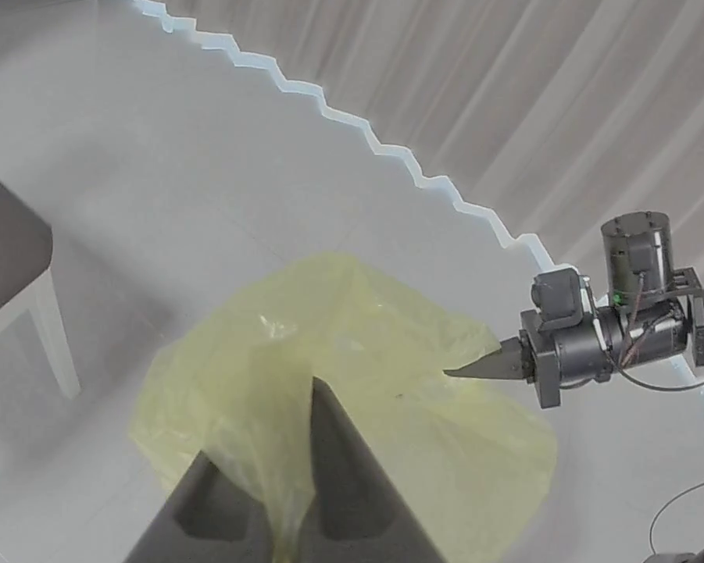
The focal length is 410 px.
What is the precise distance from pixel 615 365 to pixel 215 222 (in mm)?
856

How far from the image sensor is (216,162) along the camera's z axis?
3.409 ft

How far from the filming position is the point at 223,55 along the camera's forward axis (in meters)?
1.388

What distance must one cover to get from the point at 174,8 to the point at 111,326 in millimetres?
1424

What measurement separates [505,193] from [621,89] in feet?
1.687

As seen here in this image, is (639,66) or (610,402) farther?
(610,402)

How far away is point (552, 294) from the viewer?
28.3cm

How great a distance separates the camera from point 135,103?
1024mm

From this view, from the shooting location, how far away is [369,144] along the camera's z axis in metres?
1.415

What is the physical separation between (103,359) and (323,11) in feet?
4.093

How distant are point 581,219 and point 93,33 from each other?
6.237ft

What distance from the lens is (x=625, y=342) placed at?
26.4cm

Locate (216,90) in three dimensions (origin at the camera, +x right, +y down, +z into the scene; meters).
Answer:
(-0.459, -0.645, 1.229)

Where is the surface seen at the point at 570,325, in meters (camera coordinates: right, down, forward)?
(0.154, 0.036, 0.283)

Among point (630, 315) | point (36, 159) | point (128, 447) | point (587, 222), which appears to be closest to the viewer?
point (630, 315)

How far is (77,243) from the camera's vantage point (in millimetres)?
734

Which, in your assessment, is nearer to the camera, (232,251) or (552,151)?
(232,251)

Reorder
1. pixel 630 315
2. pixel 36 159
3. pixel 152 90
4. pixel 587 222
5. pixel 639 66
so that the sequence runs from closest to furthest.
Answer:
pixel 630 315, pixel 36 159, pixel 639 66, pixel 152 90, pixel 587 222

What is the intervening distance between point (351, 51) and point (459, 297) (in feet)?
2.833

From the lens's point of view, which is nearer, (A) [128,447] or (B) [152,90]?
(A) [128,447]

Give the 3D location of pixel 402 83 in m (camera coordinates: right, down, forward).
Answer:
(0.187, -0.645, 1.255)

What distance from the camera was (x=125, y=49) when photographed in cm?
114.7

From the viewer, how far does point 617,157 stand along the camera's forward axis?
3.732 feet
